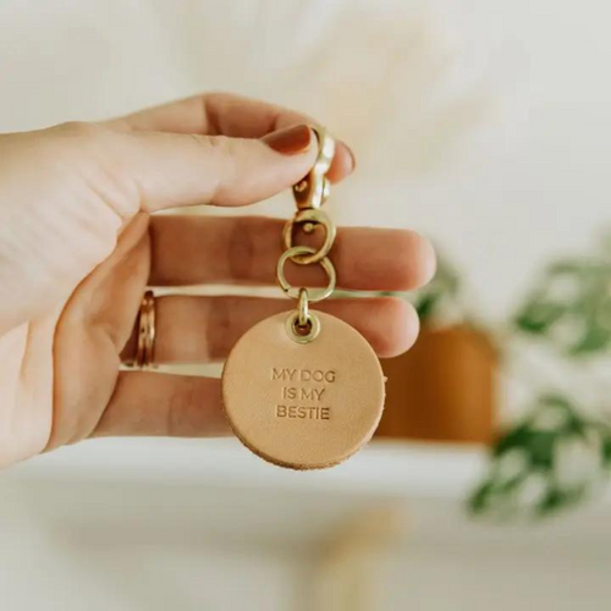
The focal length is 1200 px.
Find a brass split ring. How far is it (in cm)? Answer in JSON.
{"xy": [296, 291], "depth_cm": 29.6}
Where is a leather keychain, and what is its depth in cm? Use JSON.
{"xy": [306, 359], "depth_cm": 28.2}
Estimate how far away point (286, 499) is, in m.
0.434
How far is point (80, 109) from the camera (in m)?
0.441
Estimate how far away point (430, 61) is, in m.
0.437
